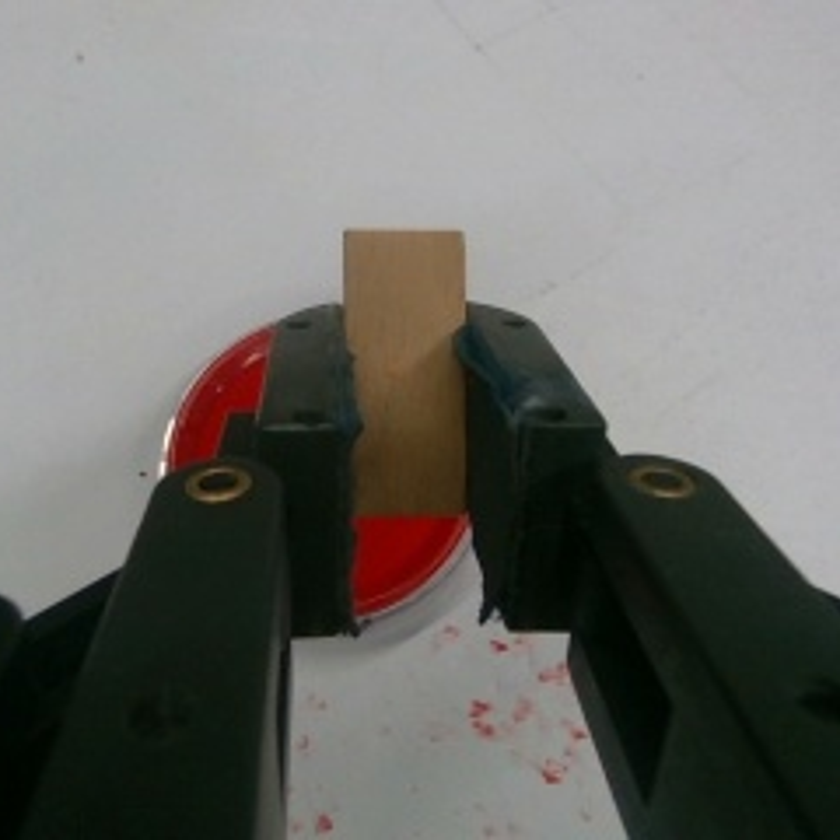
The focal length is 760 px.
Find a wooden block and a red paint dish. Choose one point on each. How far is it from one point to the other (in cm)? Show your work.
Wooden block: at (404, 264), depth ≈ 10.4 cm
Red paint dish: at (407, 547), depth ≈ 17.6 cm
Offset in the image plane ≈ 5.1 cm
Depth offset = 17.6 − 10.4 = 7.2 cm
Total distance = √(offset in the image plane² + depth offset²) = √(5.1² + 7.2²) = 8.8 cm
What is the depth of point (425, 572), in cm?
17.4
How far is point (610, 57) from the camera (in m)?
0.239
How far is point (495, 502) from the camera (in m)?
0.091
